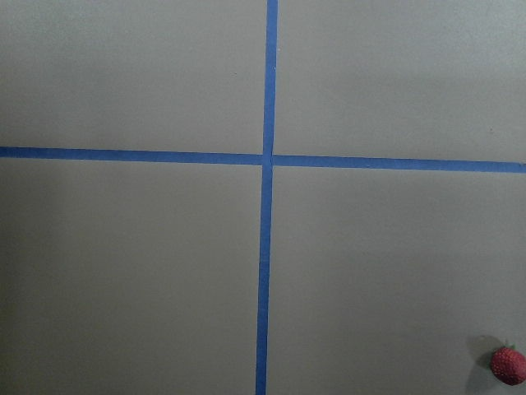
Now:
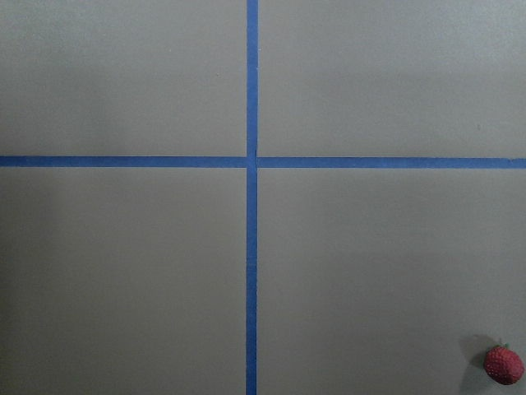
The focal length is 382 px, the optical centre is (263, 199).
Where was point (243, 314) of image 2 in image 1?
[255, 309]
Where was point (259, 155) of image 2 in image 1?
[275, 153]
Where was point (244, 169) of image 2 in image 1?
[260, 167]
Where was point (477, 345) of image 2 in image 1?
[484, 345]
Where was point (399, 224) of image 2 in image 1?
[411, 224]
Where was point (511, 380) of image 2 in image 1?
[517, 380]
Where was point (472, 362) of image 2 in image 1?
[478, 362]
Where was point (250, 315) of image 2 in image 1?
[261, 310]
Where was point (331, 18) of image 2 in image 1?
[349, 20]
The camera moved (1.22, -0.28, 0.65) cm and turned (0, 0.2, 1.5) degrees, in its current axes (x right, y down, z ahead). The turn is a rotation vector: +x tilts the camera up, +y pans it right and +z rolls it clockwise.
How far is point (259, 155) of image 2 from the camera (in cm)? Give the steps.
Match in image 1: (275, 153)
Lens distortion: small
Without the rotation = (275, 153) rotated by (0, -0.2, -1.5) degrees = (272, 153)
Disparity in x = 272 - 259 = 13 px
Pixels from centre = 272 - 263 = 9 px
Depth = (focal length * move right - pixels from centre * move ahead) / disparity = (382 * 1.22 - 9 * 0.65) / 13 = (466.04 - 5.85) / 13 = 460.19 / 13 = 35.4 cm
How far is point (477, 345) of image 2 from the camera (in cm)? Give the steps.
Match in image 1: (484, 345)
Lens distortion: small
Without the rotation = (484, 345) rotated by (0, -0.2, -1.5) degrees = (486, 339)
Disparity in x = 486 - 477 = 9 px, too small to triangulate
Depth ≈ 34.9 cm
